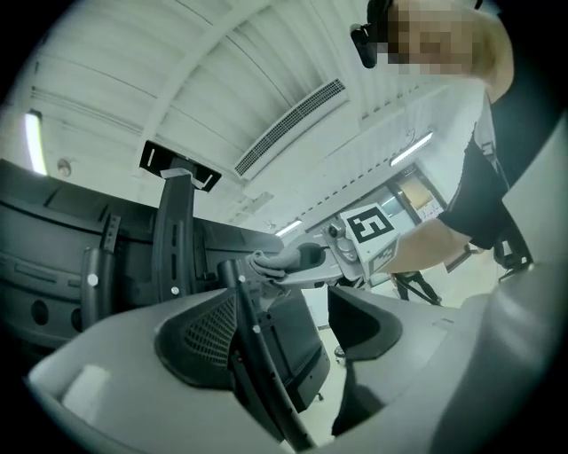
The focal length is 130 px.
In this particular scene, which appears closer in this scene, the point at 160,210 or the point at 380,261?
the point at 380,261

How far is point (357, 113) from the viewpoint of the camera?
1.096 meters

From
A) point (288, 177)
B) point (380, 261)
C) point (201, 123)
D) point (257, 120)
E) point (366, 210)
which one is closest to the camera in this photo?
point (380, 261)

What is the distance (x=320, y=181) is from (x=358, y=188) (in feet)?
4.208

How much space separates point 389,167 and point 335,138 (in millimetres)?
2400

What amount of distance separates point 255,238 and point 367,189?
3527mm

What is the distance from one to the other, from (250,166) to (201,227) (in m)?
1.149

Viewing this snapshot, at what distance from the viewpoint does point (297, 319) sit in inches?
18.87

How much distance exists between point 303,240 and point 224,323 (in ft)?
0.580

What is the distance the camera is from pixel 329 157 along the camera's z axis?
1.712 meters

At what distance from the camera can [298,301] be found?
0.553 metres

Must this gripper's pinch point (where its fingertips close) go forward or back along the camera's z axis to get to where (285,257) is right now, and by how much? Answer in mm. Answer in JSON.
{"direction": "forward", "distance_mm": 73}

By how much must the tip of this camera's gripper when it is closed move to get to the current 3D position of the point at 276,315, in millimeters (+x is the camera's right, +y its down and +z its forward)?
(-37, 264, 304)

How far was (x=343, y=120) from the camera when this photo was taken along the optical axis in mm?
1142

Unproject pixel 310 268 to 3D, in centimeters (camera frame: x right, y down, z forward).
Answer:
(3.7, 6.4, 18.8)

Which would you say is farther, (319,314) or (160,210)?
(319,314)

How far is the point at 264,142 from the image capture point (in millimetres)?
1201

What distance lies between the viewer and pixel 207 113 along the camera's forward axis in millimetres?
920

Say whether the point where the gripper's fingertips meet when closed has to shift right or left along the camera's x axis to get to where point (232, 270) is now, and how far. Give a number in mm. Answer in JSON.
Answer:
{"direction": "left", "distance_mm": 108}

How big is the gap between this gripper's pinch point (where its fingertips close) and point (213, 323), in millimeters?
70

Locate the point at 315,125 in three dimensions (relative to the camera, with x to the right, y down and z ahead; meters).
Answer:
(0.312, -1.006, 1.156)

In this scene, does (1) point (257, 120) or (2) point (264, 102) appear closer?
(2) point (264, 102)

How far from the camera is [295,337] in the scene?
0.408 m

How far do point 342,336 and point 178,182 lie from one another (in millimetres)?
399

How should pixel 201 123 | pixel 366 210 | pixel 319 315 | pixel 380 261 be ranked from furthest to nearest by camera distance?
pixel 319 315 > pixel 201 123 > pixel 366 210 > pixel 380 261

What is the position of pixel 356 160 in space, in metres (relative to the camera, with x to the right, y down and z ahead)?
(1.410, -1.272, 2.303)

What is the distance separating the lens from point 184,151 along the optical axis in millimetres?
1130
